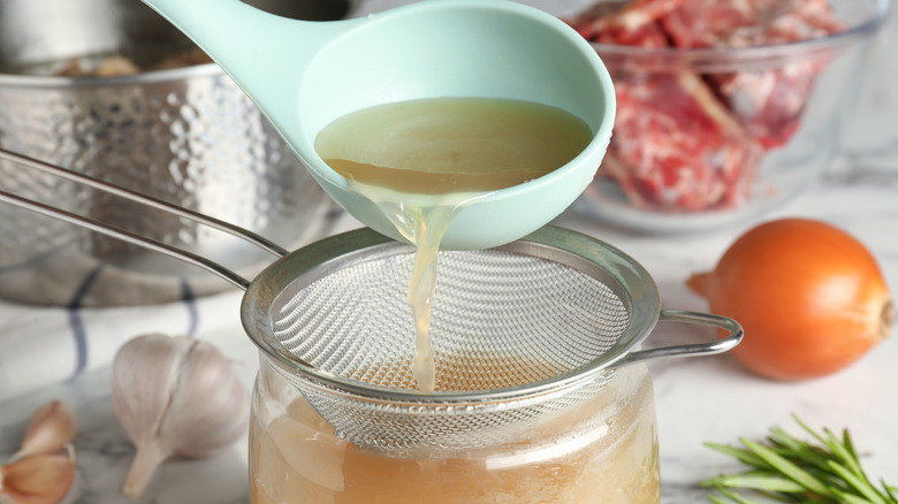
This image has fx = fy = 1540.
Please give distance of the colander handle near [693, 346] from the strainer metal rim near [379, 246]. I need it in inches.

About 5.4in

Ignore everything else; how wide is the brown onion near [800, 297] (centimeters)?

About 6.8cm

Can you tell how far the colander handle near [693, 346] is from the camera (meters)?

About 0.492m

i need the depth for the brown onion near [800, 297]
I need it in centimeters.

About 64.1cm

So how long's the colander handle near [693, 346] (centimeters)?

About 4.0cm

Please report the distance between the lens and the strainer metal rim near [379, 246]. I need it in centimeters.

About 57.5cm

